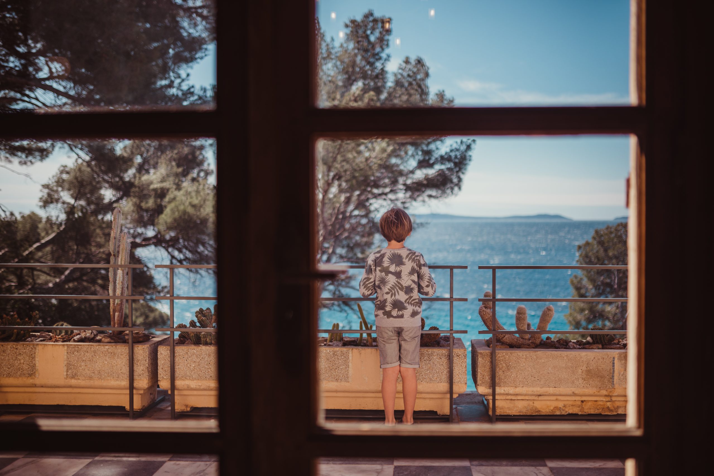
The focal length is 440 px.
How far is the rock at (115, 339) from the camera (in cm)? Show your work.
Edges: (100, 339), (126, 339)
Real size ≈ 19.5 cm
Size in the image = 126 - 100 = 26 px
Depth = focal length × real size / size in the image = 440 × 19.5 / 26 = 330.0 cm
